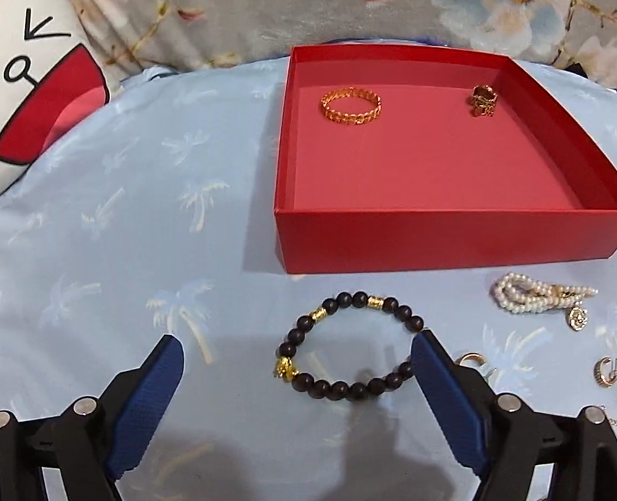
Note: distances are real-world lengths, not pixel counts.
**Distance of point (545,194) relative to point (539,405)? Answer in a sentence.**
I get 168 millimeters.

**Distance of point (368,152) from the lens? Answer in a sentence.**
The depth is 248 millimeters.

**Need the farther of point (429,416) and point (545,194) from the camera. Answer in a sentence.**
It would be point (545,194).

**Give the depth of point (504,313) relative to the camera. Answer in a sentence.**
I'd estimate 157 millimeters.

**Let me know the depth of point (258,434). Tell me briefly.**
Maybe 126 millimeters.

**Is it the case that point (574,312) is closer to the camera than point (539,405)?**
no

